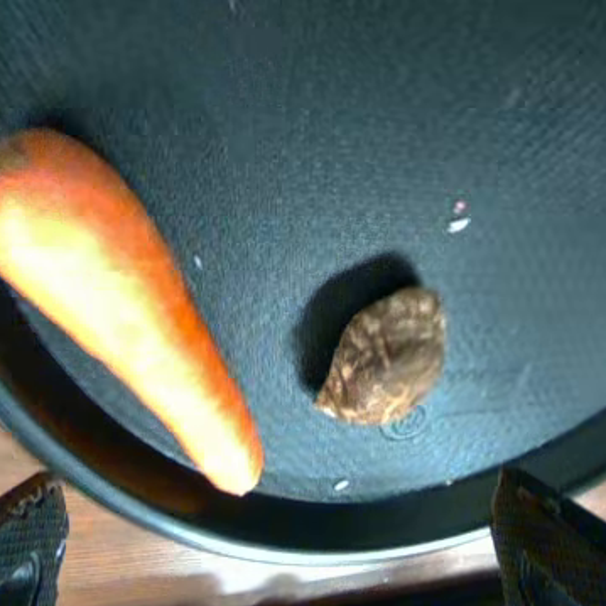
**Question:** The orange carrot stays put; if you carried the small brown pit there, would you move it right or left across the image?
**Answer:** left

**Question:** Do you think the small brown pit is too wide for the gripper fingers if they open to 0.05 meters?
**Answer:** no

